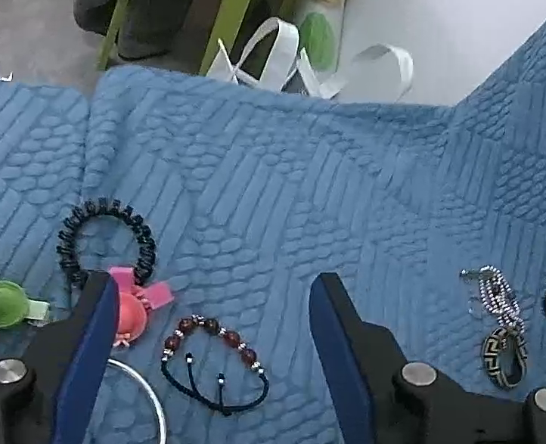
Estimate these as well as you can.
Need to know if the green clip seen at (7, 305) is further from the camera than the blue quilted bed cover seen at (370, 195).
No.

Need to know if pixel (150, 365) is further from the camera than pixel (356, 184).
No.

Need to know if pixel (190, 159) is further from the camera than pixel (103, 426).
Yes.

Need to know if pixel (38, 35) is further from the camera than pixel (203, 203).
Yes.

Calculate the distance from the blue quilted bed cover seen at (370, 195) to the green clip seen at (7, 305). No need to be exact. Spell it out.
Twenty-six centimetres.

